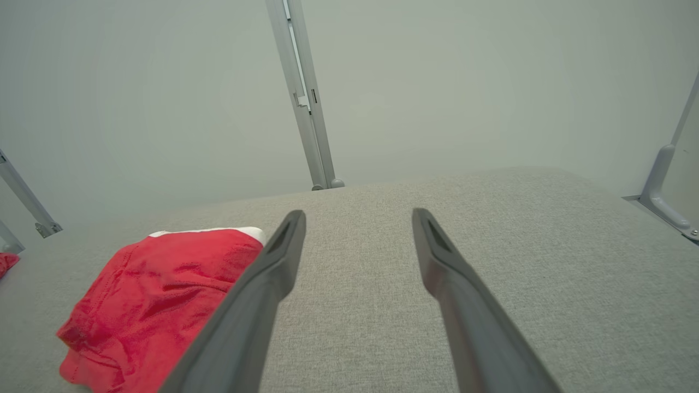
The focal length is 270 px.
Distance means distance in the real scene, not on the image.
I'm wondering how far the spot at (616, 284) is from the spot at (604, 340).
around 2.7 inches
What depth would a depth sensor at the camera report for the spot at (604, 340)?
around 7.6 inches
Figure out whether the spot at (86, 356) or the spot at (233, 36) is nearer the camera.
the spot at (86, 356)
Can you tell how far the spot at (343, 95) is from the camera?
around 27.1 inches
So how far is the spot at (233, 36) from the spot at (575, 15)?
around 30.6 inches
